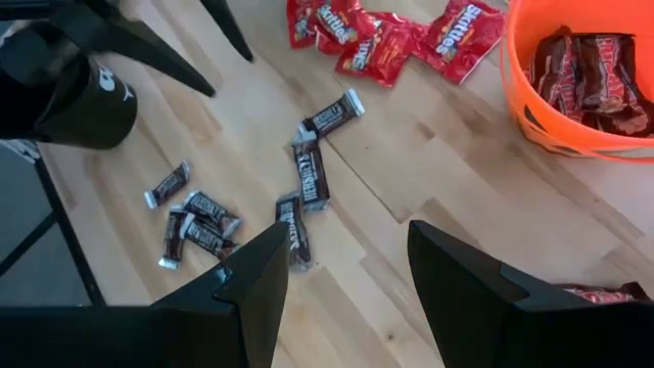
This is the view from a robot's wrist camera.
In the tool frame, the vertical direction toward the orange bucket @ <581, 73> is up.
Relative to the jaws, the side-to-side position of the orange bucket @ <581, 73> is 7.7 inches right.
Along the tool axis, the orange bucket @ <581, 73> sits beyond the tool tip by 7.1 inches.
